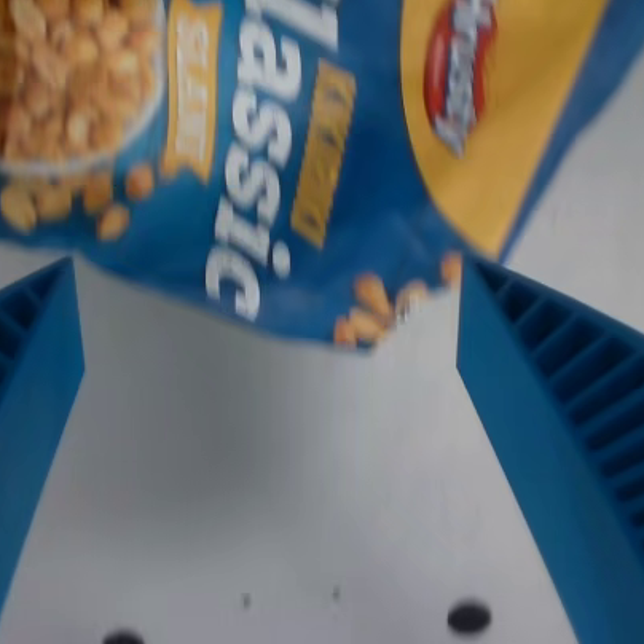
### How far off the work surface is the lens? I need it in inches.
about 11.9in

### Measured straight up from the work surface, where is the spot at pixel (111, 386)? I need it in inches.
about 0.0in

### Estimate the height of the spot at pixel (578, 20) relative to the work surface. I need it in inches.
about 1.4in

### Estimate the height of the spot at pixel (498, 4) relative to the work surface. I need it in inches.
about 1.2in

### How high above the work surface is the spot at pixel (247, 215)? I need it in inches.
about 0.7in

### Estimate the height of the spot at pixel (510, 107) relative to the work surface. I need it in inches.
about 1.3in

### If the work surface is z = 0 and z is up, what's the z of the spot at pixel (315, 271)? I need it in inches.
about 1.0in

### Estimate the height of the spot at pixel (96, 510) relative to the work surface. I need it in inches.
about 0.0in

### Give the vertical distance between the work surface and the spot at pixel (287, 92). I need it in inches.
about 0.7in

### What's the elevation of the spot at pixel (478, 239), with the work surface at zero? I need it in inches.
about 1.4in

